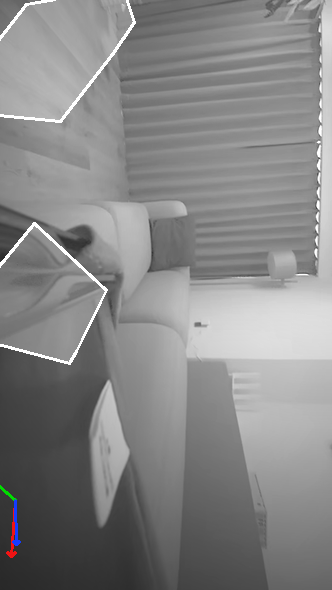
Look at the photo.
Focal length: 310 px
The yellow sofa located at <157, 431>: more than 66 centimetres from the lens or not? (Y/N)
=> Y
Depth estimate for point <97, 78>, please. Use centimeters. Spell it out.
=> two hundred thirty-two centimetres
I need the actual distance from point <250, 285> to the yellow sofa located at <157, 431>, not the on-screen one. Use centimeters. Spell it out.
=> two hundred seventy-one centimetres
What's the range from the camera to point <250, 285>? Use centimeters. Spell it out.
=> three hundred thirty-eight centimetres
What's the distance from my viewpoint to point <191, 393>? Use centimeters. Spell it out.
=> one hundred fifty-two centimetres
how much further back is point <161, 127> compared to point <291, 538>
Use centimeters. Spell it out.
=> two hundred eight centimetres
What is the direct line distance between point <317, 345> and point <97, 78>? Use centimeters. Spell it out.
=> two hundred fifty-eight centimetres
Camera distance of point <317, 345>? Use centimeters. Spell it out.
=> one hundred ninety-nine centimetres
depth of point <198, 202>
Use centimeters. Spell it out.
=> three hundred forty-nine centimetres
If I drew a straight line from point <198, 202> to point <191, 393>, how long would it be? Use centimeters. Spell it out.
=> two hundred fifty-one centimetres
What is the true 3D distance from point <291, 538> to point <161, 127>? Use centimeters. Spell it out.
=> three hundred forty-seven centimetres
